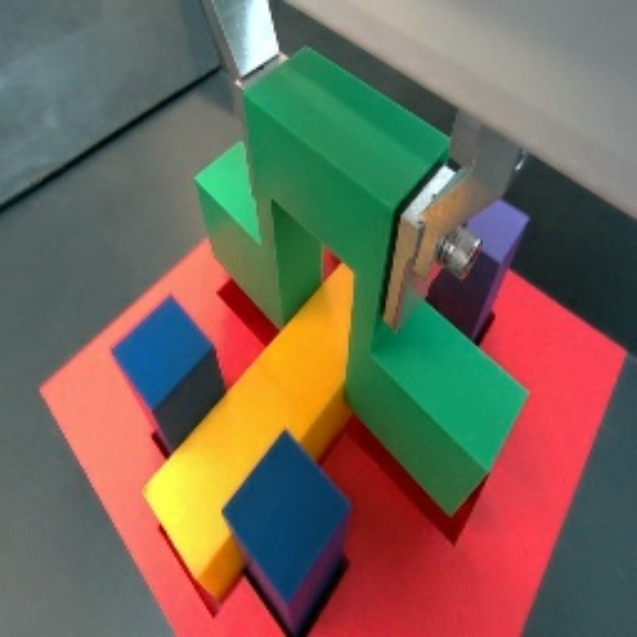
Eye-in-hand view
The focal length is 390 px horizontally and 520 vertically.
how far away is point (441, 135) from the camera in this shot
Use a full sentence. From the lens, point (441, 135) is about 11.6 centimeters away.
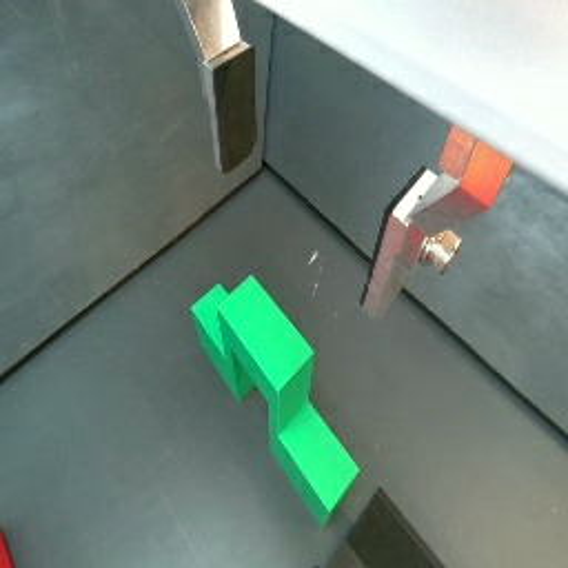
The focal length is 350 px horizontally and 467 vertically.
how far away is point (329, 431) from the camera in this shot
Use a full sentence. From the lens, point (329, 431) is about 24.6 centimeters away.
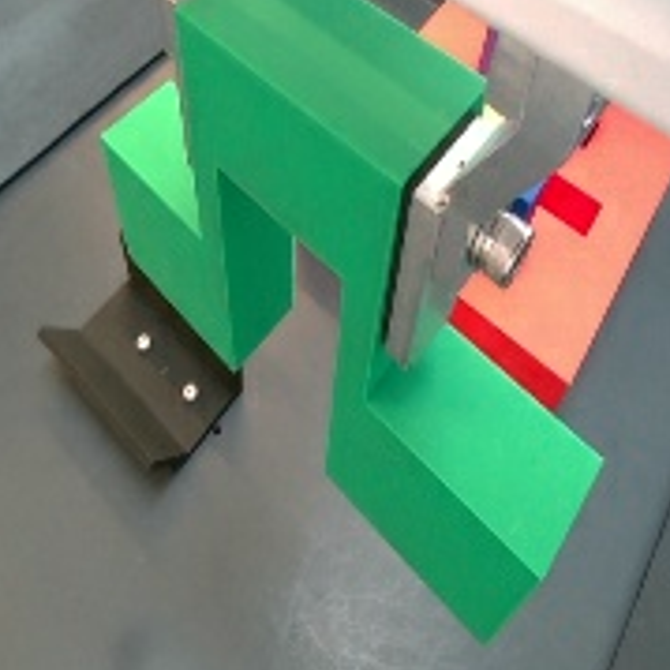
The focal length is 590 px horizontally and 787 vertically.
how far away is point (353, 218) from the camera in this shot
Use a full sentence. From the lens, point (353, 218) is about 11.9 centimeters away.
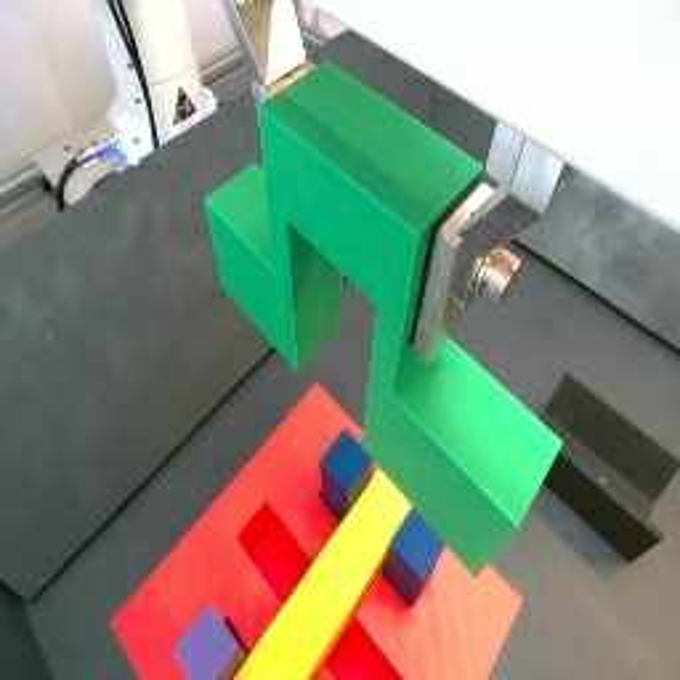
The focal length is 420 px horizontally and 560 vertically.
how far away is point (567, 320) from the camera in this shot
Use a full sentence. From the lens, point (567, 320) is about 53.3 centimeters away.
